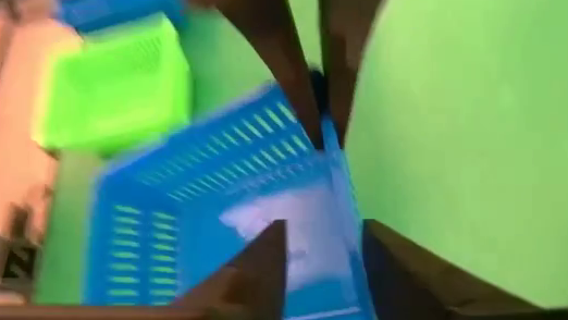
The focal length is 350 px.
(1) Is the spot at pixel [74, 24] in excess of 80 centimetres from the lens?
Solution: No
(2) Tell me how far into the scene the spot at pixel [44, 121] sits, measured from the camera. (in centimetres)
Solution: 38.3 centimetres
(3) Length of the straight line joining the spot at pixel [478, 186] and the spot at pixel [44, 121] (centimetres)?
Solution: 44.0 centimetres
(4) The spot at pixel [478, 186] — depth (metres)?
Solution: 0.299 metres
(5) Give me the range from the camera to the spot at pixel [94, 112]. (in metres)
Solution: 0.438 metres
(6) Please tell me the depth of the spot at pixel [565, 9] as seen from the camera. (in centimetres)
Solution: 31.9 centimetres
